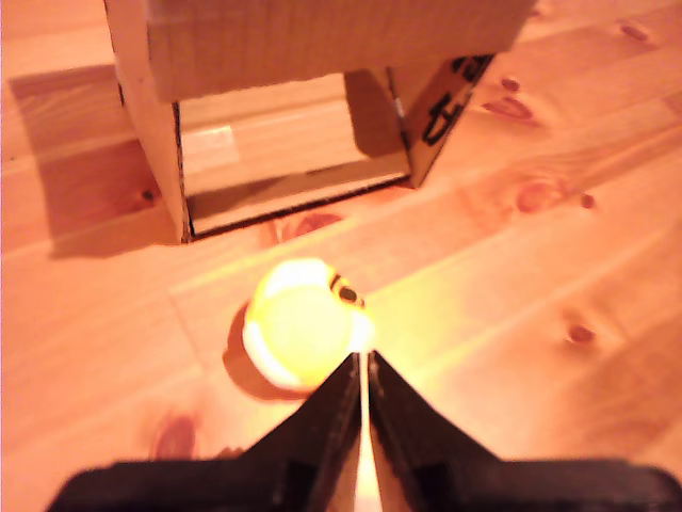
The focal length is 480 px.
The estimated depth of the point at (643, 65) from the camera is 0.426 metres.
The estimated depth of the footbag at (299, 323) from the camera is 0.190 metres.
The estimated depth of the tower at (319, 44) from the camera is 0.167 metres.
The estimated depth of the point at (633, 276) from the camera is 0.310 metres.
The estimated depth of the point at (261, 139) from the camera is 0.261 metres.
